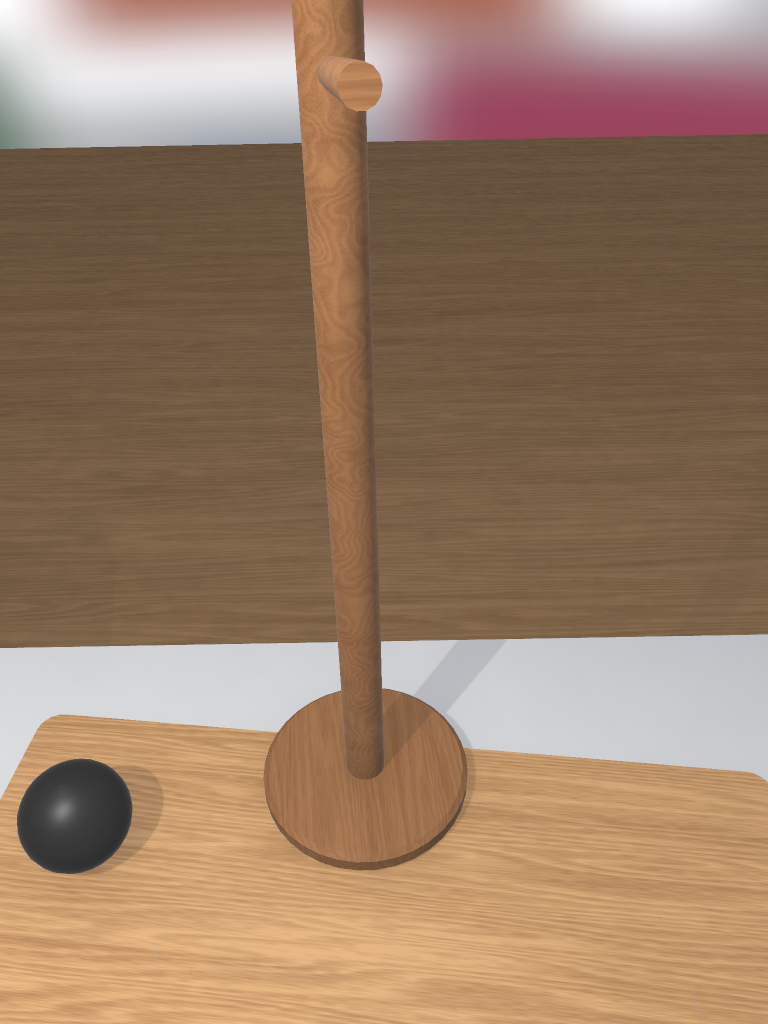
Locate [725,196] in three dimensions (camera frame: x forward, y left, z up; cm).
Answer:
(366.2, -146.7, 135.5)

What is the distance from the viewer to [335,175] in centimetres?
27.3

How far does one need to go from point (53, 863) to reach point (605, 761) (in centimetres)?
30.5

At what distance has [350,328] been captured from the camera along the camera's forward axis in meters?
0.306

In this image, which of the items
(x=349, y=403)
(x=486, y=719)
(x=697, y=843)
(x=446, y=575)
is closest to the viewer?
(x=349, y=403)

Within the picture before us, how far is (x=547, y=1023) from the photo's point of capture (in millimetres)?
390

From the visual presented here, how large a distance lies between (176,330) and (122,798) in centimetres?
247.4

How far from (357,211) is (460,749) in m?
0.320

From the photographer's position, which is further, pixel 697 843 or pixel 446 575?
pixel 446 575

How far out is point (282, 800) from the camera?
46.7 cm

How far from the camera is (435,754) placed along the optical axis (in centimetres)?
48.9

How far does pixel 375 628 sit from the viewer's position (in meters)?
0.407

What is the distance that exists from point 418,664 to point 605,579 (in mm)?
1310

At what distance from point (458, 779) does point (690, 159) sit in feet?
14.081

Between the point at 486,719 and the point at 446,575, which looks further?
the point at 446,575

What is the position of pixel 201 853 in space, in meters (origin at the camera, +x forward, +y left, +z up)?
(0.458, 0.098, -0.184)

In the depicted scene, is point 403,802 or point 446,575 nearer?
point 403,802

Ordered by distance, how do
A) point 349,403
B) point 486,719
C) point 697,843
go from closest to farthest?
1. point 349,403
2. point 697,843
3. point 486,719

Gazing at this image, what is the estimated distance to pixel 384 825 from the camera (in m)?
0.454

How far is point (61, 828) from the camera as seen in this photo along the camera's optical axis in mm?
418

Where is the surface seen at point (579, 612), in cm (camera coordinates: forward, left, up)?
(172.0, -39.4, -20.3)

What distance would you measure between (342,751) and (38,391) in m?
2.240

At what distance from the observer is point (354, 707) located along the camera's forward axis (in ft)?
1.438
